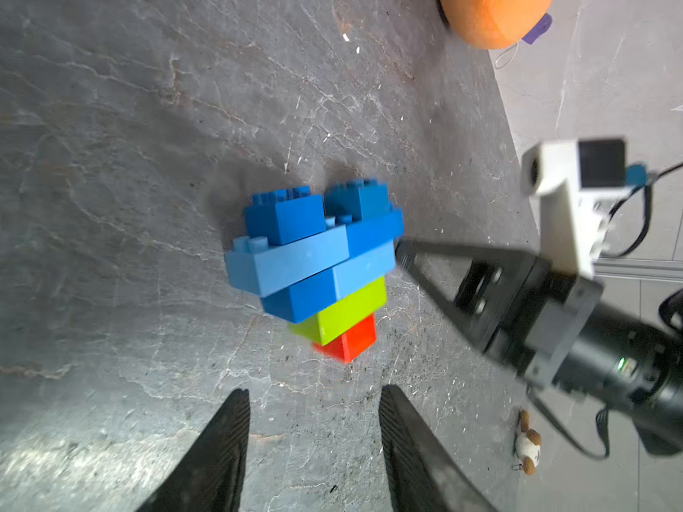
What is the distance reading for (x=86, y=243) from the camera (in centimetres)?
10.4

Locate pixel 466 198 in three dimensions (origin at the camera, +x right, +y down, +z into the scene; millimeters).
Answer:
(161, -72, 392)

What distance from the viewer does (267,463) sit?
0.573 feet

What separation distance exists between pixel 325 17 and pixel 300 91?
0.059 metres

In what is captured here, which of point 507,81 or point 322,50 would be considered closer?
point 322,50

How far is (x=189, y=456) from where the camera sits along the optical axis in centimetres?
6.5

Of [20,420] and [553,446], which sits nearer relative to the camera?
[20,420]

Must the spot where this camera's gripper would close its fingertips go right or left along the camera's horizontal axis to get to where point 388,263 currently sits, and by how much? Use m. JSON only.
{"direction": "right", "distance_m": 0.040}

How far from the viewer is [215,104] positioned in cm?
13.9

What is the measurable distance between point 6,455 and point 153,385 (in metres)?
0.047

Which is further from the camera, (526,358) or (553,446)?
(553,446)

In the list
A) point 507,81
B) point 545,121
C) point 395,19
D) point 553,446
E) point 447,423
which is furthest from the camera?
point 553,446

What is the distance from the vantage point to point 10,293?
90 mm

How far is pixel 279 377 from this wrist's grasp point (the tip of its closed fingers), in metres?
0.090

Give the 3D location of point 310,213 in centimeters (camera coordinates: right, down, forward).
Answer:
(-1.7, -2.1, 14.8)

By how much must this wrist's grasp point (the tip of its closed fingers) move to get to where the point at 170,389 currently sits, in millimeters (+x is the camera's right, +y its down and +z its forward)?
(-72, 12, 34)

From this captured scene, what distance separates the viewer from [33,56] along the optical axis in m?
0.089

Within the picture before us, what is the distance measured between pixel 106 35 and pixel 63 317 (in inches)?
4.21

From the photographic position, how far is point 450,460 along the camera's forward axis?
0.074m

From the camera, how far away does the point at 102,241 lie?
0.108 meters

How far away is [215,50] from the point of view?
13.7 cm

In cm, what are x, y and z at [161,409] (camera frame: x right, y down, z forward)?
(-8.4, 6.7, 12.9)

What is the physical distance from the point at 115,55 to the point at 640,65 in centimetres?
61.4

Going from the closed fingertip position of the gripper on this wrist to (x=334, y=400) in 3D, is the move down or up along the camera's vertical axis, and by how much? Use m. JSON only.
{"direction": "down", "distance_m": 0.053}

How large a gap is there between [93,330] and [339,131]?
18.0 centimetres

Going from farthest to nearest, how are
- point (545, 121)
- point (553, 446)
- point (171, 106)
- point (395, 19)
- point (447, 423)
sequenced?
point (553, 446) > point (545, 121) > point (447, 423) > point (395, 19) > point (171, 106)

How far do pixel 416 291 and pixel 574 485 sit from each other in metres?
0.697
